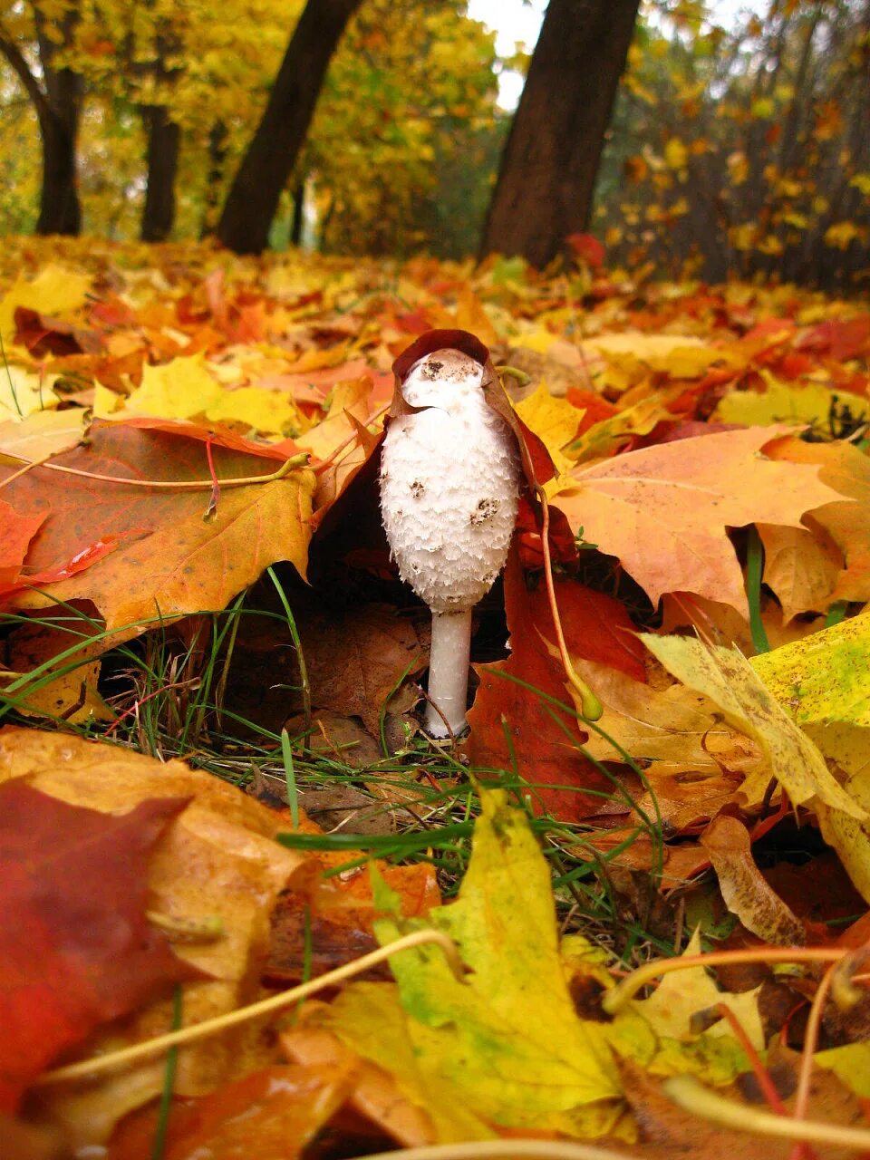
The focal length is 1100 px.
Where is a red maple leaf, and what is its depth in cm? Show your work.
Position in the image: (542, 691)
Endpoints: (537, 810), (560, 580)
Apparent size = √((560 - 537)² + (810 - 580)²) = 231 px
True size ≈ 7.3 cm
Depth = focal length · true size / apparent size = 1100 · 7.3 / 231 = 34.8 cm
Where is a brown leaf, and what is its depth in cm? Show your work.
Position in the image: (689, 508)
Endpoints: (573, 526), (854, 504)
Apparent size = √((854 - 573)² + (526 - 504)²) = 282 px
True size ≈ 10.0 cm
Depth = focal length · true size / apparent size = 1100 · 10.0 / 282 = 39.0 cm
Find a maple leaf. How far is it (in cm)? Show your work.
Position in the image: (494, 1002)
Endpoints: (483, 796), (499, 1123)
Apparent size = √((499 - 483)² + (1123 - 796)²) = 327 px
True size ≈ 7.0 cm
Depth = focal length · true size / apparent size = 1100 · 7.0 / 327 = 23.5 cm
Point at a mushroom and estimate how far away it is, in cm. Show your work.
Position in the image: (447, 501)
Endpoints: (447, 331), (450, 734)
Apparent size = √((450 - 447)² + (734 - 331)²) = 403 px
True size ≈ 12.1 cm
Depth = focal length · true size / apparent size = 1100 · 12.1 / 403 = 33.0 cm
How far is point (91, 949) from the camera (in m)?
0.22
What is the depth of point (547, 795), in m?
0.33
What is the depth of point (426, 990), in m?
0.23
